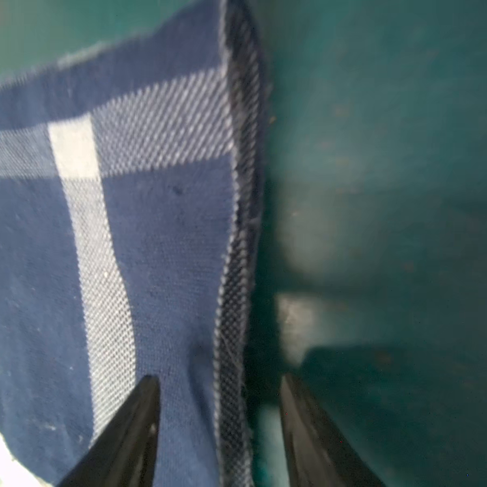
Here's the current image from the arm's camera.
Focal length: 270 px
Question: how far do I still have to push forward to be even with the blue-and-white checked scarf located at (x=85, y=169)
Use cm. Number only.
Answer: 5.4

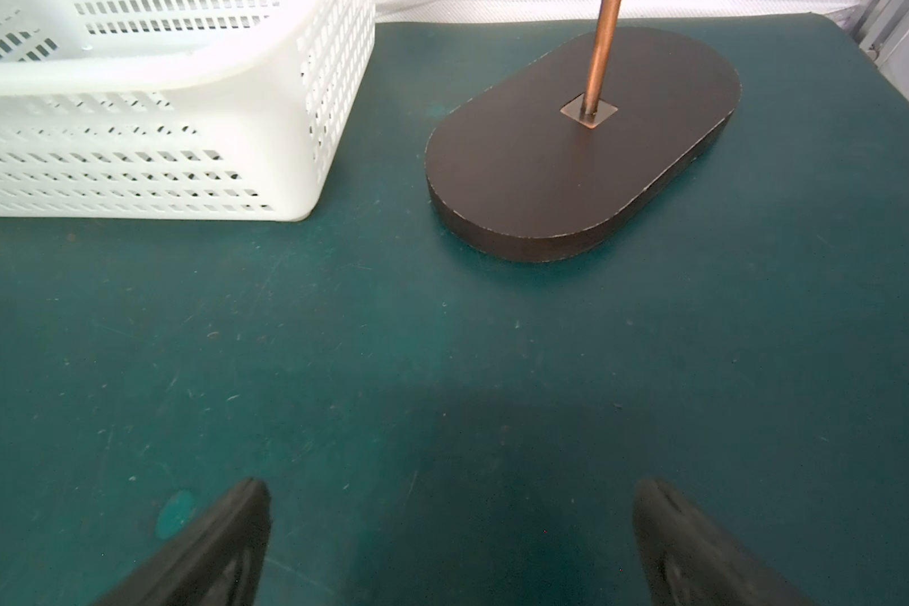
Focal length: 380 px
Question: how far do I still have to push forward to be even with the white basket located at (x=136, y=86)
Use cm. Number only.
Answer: 10.7

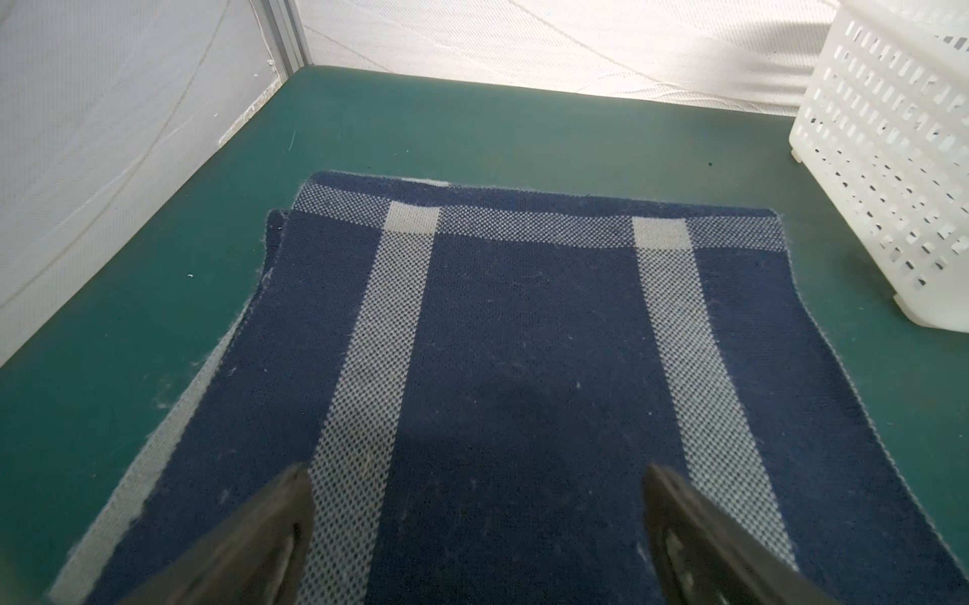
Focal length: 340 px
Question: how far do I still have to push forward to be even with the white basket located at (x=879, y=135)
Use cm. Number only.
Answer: 17.2

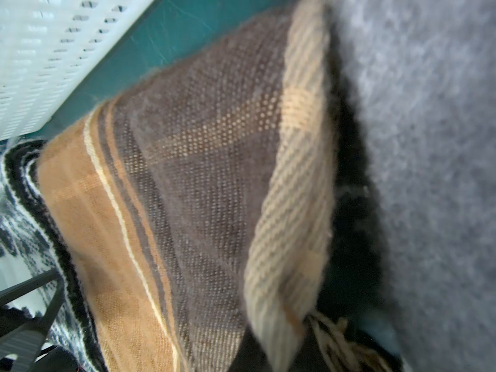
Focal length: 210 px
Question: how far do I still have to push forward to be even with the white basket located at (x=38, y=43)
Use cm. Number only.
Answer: 7.2

